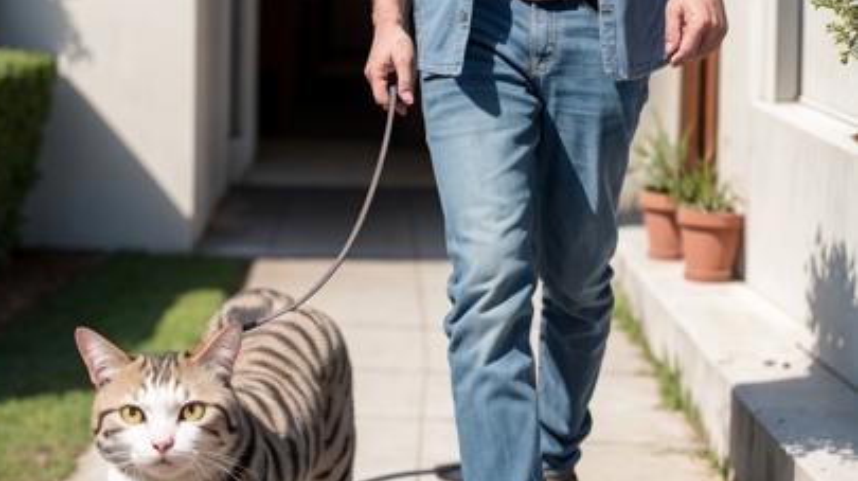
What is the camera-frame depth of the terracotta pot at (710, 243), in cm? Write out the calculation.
Opposite edges: (710, 209), (710, 283)
True size parallel to the image plane ≈ 23.7 cm
Size in pixels = 283 - 209 = 74 px
Focal length ≈ 1780 px
Distance from the camera = focal length × true size / size in pixels = 1780 × 23.7 / 74 = 570.1 cm
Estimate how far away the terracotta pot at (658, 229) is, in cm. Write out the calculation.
Opposite edges: (656, 190), (666, 261)
True size parallel to the image plane ≈ 25.1 cm
Size in pixels = √((666 - 656)² + (261 - 190)²) = 72 px
Distance from the camera = focal length × true size / size in pixels = 1780 × 25.1 / 72 = 620.5 cm
